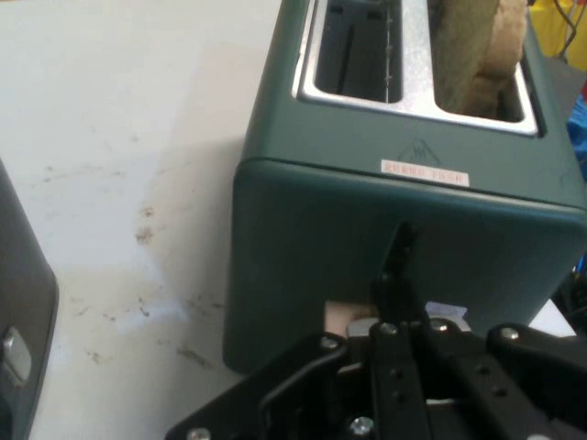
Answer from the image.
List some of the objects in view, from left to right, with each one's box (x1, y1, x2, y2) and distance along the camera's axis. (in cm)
green toaster: [224, 0, 587, 372]; 19.9 cm
bread slice: [431, 0, 526, 117]; 25.3 cm
yellow plastic object: [531, 0, 587, 71]; 126.0 cm

